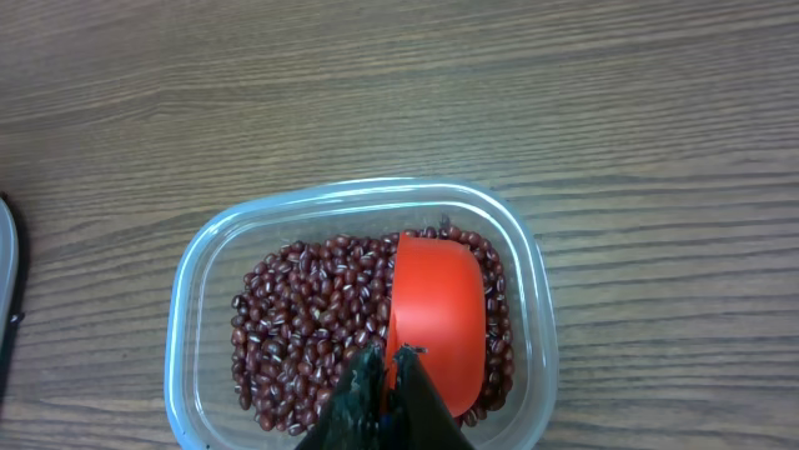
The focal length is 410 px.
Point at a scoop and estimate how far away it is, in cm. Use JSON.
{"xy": [437, 323], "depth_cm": 10.8}
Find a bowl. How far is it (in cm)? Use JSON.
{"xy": [365, 206], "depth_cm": 18.2}
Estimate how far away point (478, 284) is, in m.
0.120
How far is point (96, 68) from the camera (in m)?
0.334
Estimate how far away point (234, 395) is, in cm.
19.4
